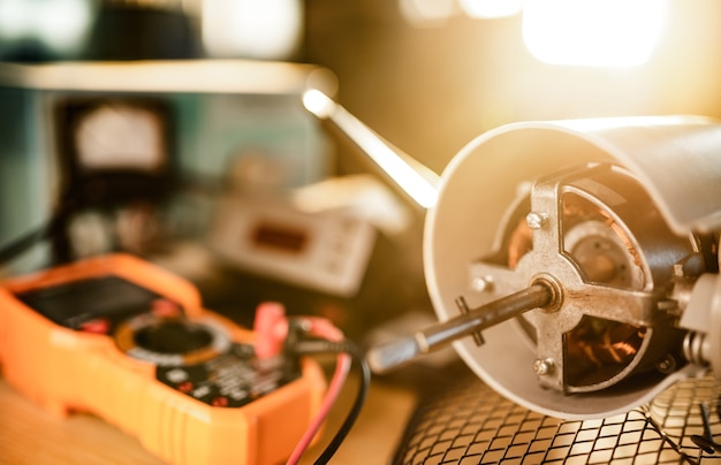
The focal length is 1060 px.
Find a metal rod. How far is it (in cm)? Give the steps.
Position in the image: (458, 327)
Endpoints: (369, 364), (553, 290)
Size in the image = √((553 - 369)² + (364 - 290)²) = 198 px
True size ≈ 6.2 cm
Depth = focal length · true size / size in the image = 1060 · 6.2 / 198 = 33.2 cm
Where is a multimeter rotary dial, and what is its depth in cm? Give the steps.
Position in the image: (172, 340)
Endpoints: (115, 336), (230, 343)
Size in the image = √((230 - 115)² + (343 - 336)²) = 115 px
True size ≈ 4.6 cm
Depth = focal length · true size / size in the image = 1060 · 4.6 / 115 = 42.4 cm
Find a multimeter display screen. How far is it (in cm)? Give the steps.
Position in the image: (89, 300)
Endpoints: (22, 302), (159, 296)
Size in the image = √((159 - 22)² + (302 - 296)²) = 137 px
True size ≈ 5.8 cm
Depth = focal length · true size / size in the image = 1060 · 5.8 / 137 = 44.9 cm
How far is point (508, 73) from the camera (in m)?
0.562
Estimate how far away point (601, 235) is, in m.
0.366
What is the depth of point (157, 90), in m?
0.550
